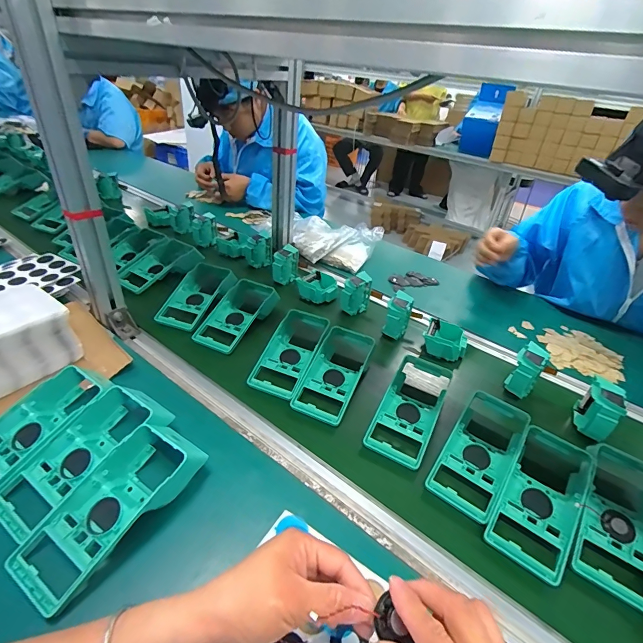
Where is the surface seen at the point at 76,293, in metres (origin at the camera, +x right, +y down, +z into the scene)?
(-0.488, -0.056, 0.750)

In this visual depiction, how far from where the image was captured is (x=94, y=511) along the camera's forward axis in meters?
0.403

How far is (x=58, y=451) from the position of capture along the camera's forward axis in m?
0.452

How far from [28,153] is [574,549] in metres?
2.185

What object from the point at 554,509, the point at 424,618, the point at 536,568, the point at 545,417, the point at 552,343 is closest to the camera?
the point at 424,618

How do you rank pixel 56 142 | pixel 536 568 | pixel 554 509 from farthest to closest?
pixel 56 142
pixel 554 509
pixel 536 568

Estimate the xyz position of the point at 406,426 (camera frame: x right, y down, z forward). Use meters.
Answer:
(0.122, 0.151, 0.540)

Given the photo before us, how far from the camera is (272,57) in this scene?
721 millimetres

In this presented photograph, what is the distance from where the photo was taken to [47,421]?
49.6cm

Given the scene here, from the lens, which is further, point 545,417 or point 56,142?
point 545,417

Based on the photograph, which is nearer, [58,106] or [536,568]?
[536,568]

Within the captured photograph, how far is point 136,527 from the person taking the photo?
0.407 m

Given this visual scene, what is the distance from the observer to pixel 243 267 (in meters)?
0.950

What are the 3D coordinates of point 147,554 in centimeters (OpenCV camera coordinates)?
(-17.9, 24.1, 38.8)

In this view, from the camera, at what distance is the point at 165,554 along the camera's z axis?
15.41 inches

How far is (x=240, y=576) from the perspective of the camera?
251 mm

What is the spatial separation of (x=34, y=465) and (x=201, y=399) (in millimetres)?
206

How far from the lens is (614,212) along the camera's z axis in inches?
30.94

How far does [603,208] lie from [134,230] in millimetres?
1083

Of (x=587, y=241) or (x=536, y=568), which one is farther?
(x=587, y=241)

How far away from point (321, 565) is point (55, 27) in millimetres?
649

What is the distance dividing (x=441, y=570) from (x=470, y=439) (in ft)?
0.596

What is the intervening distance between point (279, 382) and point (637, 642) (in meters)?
0.495
